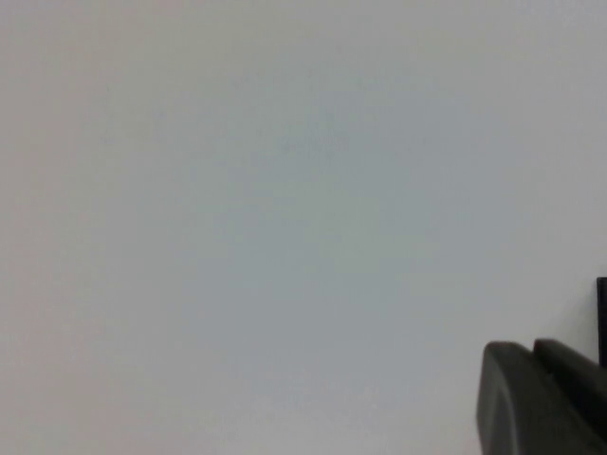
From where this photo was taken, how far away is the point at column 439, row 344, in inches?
Around 24.1 in
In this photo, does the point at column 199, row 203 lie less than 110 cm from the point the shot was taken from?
Yes
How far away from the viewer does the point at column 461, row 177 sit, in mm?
Around 609 mm
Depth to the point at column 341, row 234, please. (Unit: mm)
Around 607 mm
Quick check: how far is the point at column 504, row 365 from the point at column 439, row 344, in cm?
Around 53.3 cm
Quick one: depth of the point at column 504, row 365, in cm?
Around 10.0 cm
